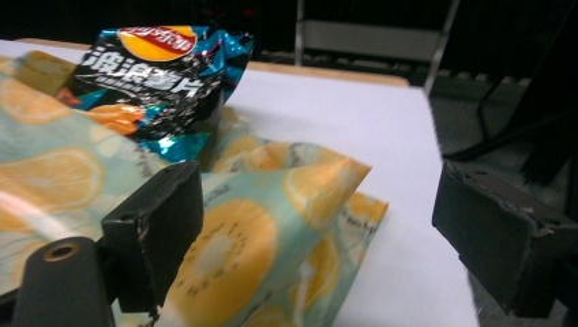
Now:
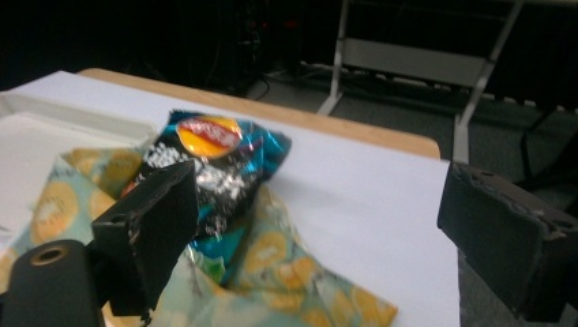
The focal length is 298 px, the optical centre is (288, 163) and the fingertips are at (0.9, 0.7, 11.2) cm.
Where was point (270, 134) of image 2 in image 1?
[229, 34]
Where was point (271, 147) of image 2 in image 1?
[232, 49]
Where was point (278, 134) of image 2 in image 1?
[239, 34]
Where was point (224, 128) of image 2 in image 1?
[175, 33]
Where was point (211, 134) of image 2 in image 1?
[161, 38]
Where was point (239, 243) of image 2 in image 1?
[205, 145]
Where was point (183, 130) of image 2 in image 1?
[125, 33]
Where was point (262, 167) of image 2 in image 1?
[223, 72]
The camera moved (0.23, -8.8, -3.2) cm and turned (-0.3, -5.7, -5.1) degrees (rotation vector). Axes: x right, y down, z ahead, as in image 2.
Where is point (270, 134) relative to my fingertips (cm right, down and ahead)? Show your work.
Same point in image 1: (229, 34)
Lens distortion: small
Corrected for the turn = (229, 34) rotated by (0.3, 5.7, 5.1) degrees = (271, 30)
Parallax in y = 30 - 134 = -104 px
Pixels from centre = 30 - 163 = -133 px
Depth = (focal length * move down - pixels from centre * move ahead) / parallax = (298 * (-8.8) - (-133) * (-3.2)) / (-104) = (-2622.4 - 425.6) / (-104) = -3048 / (-104) = 29.3 cm
Right of the camera = (x - centre x) * depth / focal length = (270 - 288) * 29.3 / 298 = -1.8 cm
Down from the camera = (y - centre y) * depth / focal length = (134 - 163) * 29.3 / 298 = -2.9 cm
From the fingertips = (right, down, depth) - fingertips = (-1.8, -2.9, 29.3) - (0.9, 0.7, 11.2) = (-2.7, -3.6, 18.1) cm
Between the fingers? no
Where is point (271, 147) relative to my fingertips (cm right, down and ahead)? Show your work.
Same point in image 1: (232, 49)
Lens distortion: small
Corrected for the turn = (232, 49) rotated by (0.3, 5.7, 5.1) degrees = (272, 45)
Parallax in y = 45 - 147 = -102 px
Pixels from centre = 45 - 163 = -118 px
Depth = (focal length * move down - pixels from centre * move ahead) / parallax = (298 * (-8.8) - (-118) * (-3.2)) / (-102) = (-2622.4 - 377.6) / (-102) = -3000 / (-102) = 29.4 cm
Right of the camera = (x - centre x) * depth / focal length = (271 - 288) * 29.4 / 298 = -1.7 cm
Down from the camera = (y - centre y) * depth / focal length = (147 - 163) * 29.4 / 298 = -1.6 cm
From the fingertips = (right, down, depth) - fingertips = (-1.7, -1.6, 29.4) - (0.9, 0.7, 11.2) = (-2.6, -2.3, 18.2) cm
Between the fingers? no
